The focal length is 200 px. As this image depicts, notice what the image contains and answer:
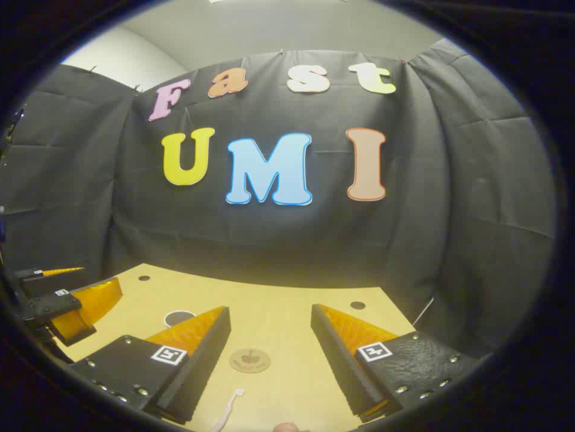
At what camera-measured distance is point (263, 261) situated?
2.347ft

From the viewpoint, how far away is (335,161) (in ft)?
2.068

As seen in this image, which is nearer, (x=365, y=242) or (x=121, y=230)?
(x=365, y=242)

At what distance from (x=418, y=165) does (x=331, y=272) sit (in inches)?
22.67

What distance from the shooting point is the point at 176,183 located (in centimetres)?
69.4

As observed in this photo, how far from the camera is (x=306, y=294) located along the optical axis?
1.776 feet

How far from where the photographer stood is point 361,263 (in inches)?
26.67

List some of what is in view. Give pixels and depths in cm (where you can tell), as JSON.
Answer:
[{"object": "white toothbrush", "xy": [227, 411]}, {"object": "round wooden coaster", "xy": [250, 360], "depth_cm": 28.7}]

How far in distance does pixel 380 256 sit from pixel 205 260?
2.327 ft

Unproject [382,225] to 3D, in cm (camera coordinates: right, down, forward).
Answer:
(35.2, 3.9, 65.0)

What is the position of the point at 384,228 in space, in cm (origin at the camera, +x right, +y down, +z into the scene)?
(36.1, 5.1, 65.1)

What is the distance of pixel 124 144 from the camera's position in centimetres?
68.6

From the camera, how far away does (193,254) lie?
2.449 feet

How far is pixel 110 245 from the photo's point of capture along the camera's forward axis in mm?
753

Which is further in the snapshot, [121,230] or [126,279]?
[121,230]

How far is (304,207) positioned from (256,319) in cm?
43.1

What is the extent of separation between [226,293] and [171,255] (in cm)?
41.8

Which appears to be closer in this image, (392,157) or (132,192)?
(392,157)
